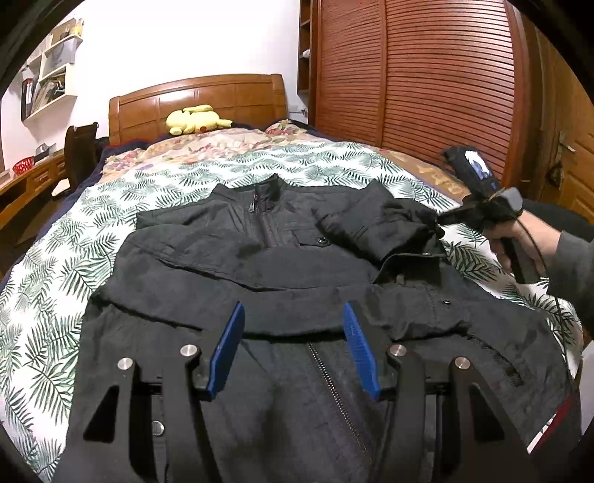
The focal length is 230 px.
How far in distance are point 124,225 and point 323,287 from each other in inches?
17.66

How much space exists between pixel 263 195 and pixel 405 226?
11.00 inches

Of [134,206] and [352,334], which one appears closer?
[352,334]

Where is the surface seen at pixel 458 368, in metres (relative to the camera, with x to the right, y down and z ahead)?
(0.060, 0.045, 0.060)

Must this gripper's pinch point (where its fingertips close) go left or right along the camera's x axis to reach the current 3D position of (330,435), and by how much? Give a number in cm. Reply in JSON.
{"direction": "right", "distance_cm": 2.4}

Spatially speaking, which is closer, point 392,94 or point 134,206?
point 134,206

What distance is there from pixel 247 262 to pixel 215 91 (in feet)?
5.609

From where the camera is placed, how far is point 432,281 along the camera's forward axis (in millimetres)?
264

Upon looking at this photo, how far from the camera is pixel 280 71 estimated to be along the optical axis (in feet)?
5.049

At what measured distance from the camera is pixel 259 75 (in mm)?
1468

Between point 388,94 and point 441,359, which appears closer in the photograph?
point 441,359

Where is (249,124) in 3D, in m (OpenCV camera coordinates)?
(-0.355, -0.954, 1.563)

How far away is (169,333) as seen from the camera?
0.641ft

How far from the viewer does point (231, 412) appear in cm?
13.0

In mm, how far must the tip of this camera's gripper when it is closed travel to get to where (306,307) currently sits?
93

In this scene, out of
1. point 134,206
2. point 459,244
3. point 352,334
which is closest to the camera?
point 352,334

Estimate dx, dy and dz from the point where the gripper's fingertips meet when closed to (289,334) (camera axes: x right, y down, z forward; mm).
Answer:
(-6, 41, 60)

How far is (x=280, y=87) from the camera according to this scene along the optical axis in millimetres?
1582

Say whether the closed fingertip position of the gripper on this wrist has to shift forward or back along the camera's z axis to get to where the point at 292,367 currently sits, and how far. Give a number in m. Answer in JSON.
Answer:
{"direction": "forward", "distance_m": 0.040}

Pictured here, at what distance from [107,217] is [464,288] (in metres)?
0.754

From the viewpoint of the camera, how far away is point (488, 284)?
0.261 metres

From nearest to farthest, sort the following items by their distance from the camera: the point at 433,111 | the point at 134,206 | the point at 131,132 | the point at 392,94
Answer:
1. the point at 134,206
2. the point at 433,111
3. the point at 392,94
4. the point at 131,132

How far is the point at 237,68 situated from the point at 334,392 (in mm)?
2057

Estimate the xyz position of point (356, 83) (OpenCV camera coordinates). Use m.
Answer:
(0.342, -0.928, 1.013)

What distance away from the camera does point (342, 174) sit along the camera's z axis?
631mm

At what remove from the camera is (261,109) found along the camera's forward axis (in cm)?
157.3

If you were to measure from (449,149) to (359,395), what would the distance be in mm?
307
